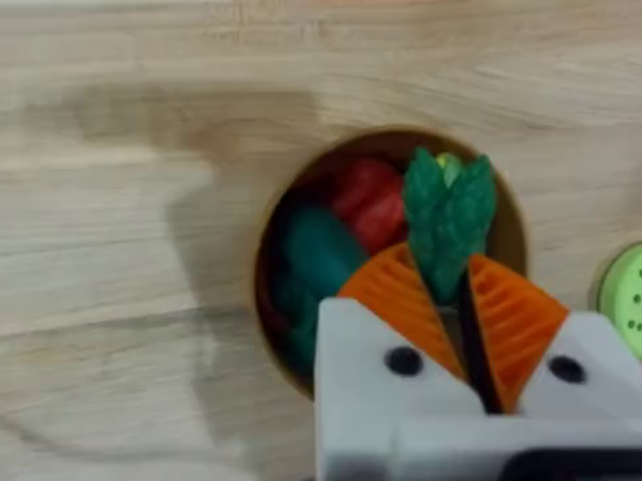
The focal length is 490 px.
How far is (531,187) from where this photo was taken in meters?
0.352

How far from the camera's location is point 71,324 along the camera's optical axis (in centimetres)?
28.3

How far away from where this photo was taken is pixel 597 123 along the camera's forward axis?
0.362 metres

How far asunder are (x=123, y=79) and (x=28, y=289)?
0.435 feet

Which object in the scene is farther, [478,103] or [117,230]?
[478,103]

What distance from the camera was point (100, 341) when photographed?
11.32 inches

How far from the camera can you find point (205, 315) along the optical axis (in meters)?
0.302

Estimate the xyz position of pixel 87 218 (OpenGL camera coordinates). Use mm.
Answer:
(-136, 13, -282)

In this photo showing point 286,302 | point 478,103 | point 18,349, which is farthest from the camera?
point 478,103

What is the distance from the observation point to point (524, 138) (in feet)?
1.144

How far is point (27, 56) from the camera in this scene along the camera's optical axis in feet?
0.886

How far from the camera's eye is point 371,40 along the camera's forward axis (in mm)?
318

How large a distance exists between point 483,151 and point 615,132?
0.365ft

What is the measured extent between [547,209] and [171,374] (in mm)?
284

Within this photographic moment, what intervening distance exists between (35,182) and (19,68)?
6.3 centimetres

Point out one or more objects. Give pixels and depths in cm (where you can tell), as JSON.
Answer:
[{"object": "vegetable", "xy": [448, 213]}, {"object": "bucket", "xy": [290, 241], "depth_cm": 21.9}]

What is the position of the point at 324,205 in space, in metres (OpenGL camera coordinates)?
(0.002, 0.019, -0.259)

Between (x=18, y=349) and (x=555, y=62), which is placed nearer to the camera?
(x=18, y=349)
